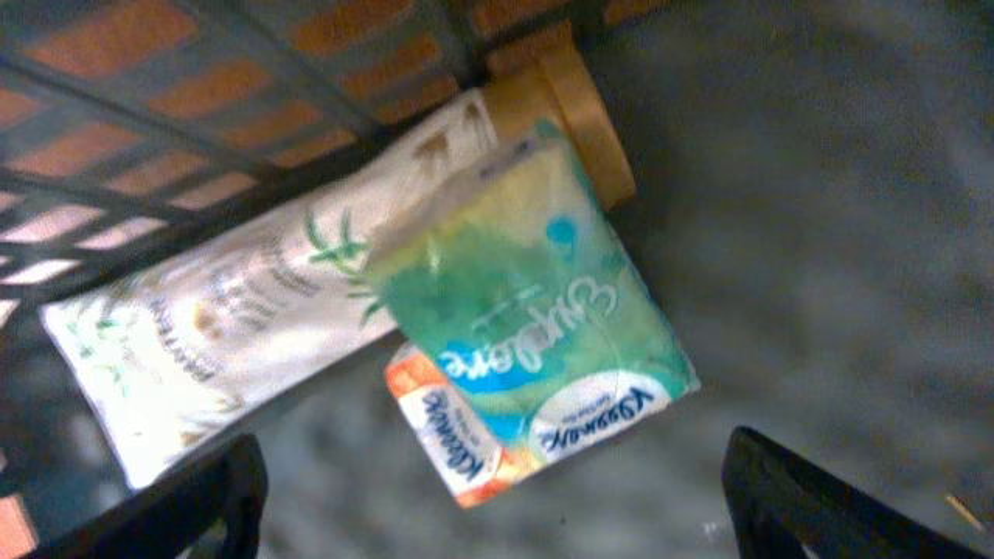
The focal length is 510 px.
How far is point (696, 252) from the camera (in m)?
0.169
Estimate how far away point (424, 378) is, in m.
0.152
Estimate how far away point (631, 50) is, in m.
0.161
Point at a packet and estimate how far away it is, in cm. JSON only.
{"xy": [505, 281], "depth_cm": 10.4}
